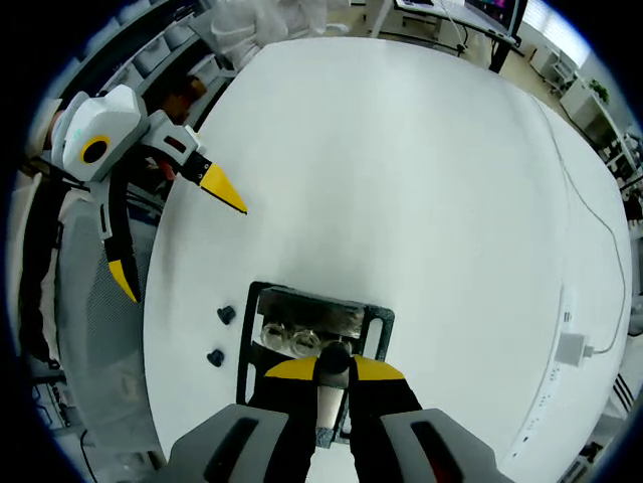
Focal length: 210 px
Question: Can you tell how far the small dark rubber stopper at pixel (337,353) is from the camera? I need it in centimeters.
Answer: 11.9

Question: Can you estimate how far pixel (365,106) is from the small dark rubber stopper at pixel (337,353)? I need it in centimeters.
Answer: 27.4

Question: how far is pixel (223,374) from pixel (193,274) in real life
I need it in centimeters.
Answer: 11.7

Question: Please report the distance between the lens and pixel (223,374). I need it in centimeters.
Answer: 18.4

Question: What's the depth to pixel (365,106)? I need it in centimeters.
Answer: 22.3

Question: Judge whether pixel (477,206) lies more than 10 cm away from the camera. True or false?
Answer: true

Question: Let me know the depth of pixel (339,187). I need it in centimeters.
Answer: 20.5

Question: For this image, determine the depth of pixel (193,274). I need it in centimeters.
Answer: 20.7

